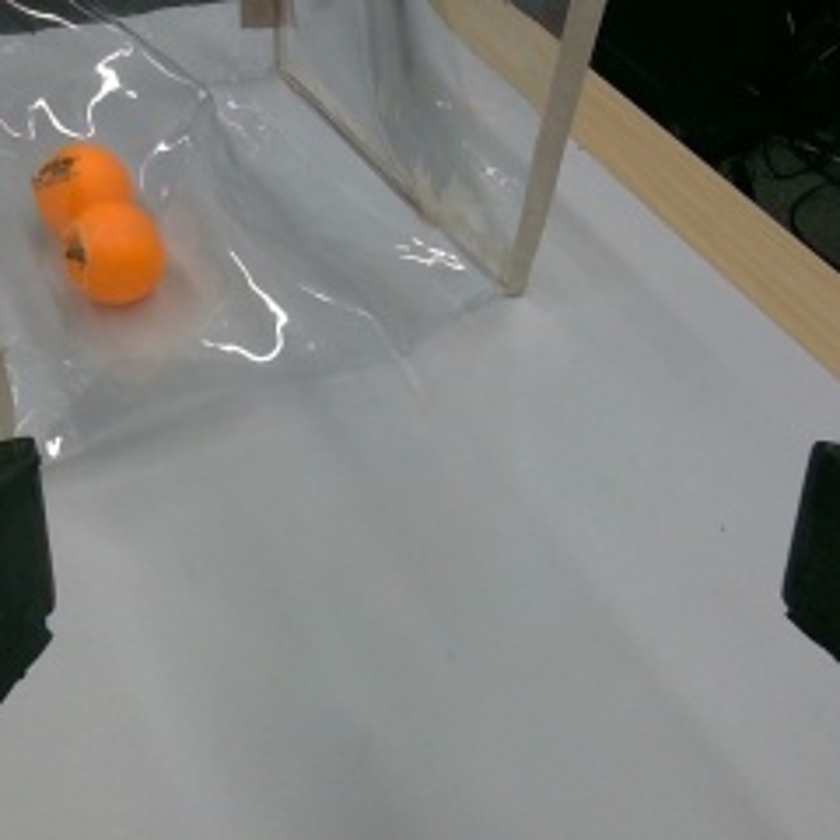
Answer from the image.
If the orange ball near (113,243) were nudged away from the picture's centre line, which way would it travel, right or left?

Left.

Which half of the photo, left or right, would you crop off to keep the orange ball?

Right.

